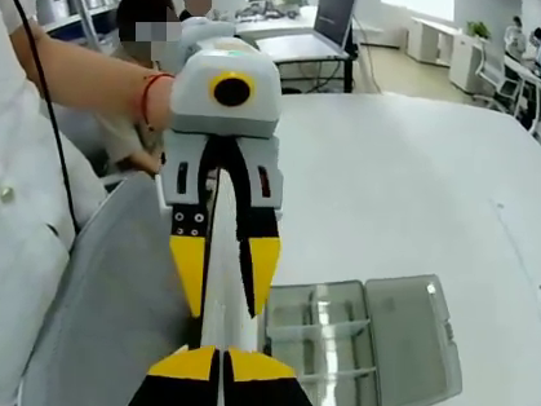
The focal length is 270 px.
Prompt: How far off is point [296, 58] from whoever took this picture? [cm] Number only.
Response: 73.9

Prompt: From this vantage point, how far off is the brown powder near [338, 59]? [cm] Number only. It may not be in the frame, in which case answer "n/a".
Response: n/a

Prompt: Can you see the box? Answer yes or no.
Response: Yes.

